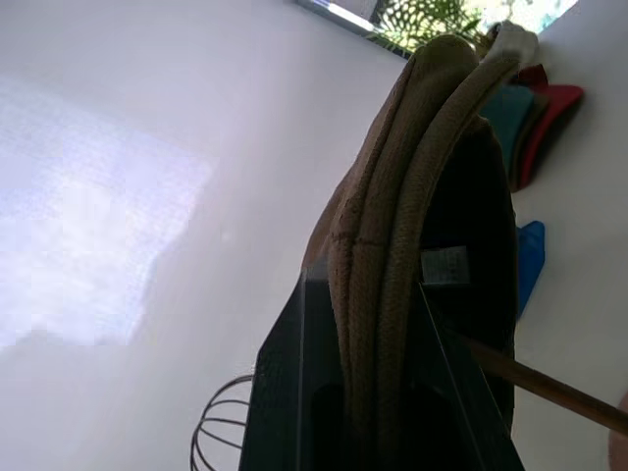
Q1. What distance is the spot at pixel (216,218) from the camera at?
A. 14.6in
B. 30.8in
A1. B

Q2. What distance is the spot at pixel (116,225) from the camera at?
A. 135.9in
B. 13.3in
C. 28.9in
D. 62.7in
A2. C

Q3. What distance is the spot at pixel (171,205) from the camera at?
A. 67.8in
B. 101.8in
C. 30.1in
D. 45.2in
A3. C

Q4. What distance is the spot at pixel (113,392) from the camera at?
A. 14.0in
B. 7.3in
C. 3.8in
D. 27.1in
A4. D

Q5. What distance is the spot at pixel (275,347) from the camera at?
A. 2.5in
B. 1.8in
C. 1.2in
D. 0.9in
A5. A

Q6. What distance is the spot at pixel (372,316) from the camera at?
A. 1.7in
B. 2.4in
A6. B

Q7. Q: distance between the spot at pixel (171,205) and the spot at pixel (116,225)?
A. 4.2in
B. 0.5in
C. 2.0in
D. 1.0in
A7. A

